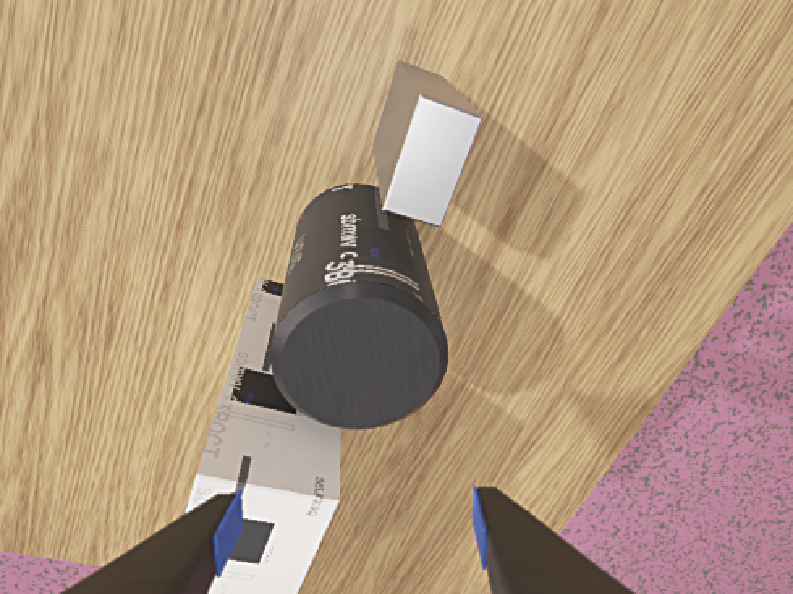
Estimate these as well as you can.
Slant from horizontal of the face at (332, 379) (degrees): 0
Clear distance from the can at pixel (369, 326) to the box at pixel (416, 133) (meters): 0.019
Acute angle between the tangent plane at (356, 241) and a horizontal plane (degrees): 90
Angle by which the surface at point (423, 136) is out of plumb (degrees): 90
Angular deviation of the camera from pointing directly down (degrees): 28
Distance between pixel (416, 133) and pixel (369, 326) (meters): 0.068
